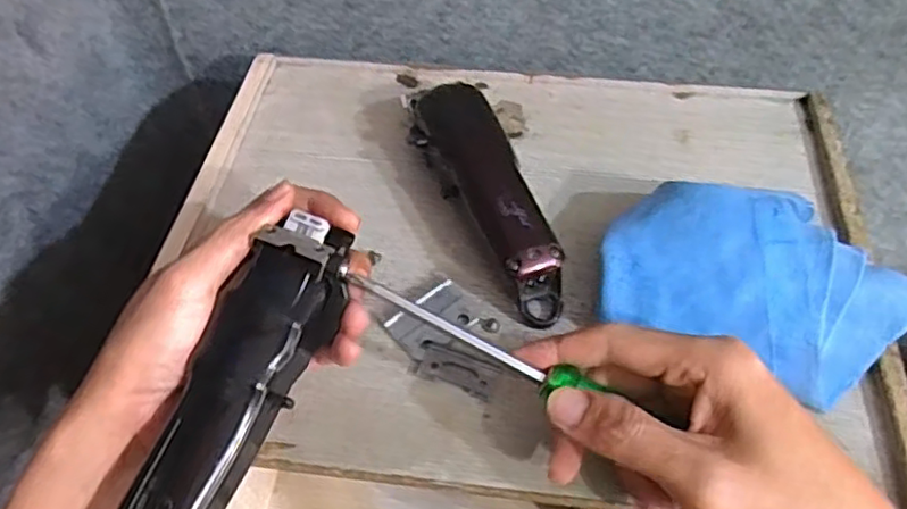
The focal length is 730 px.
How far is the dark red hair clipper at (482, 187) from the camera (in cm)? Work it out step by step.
Edge pixels: (419, 91), (560, 317)
Physical size: about 15.7 cm
Size in the image = sqrt((560 - 419)^2 + (317 - 91)^2) = 266 px
Depth = focal length * physical size / size in the image = 730 * 15.7 / 266 = 43.1 cm
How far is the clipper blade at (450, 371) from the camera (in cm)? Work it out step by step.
Edge pixels: (420, 347), (498, 378)
Physical size: about 4.4 cm
Size in the image = sqrt((498 - 420)^2 + (378 - 347)^2) = 84 px
Depth = focal length * physical size / size in the image = 730 * 4.4 / 84 = 38.2 cm
